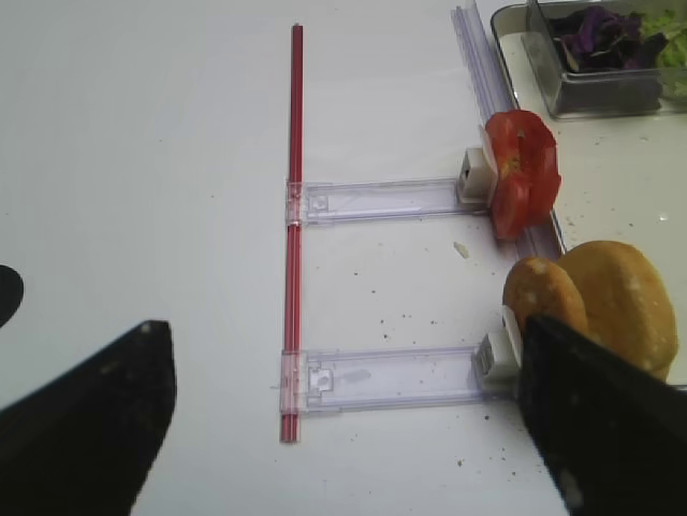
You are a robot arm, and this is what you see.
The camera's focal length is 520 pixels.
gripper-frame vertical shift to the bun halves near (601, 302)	down 6 centimetres
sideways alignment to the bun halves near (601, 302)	right 13 centimetres
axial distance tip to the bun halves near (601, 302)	13 centimetres
